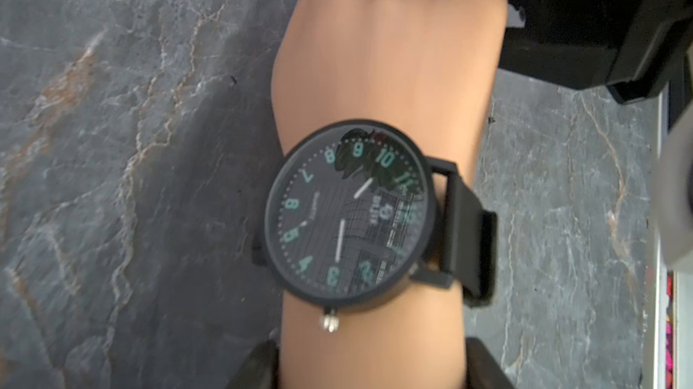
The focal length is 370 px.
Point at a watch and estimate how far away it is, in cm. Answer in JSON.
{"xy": [346, 211], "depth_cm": 9.0}
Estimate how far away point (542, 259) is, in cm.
19.4
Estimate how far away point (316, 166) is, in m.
0.098
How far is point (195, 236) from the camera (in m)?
0.132
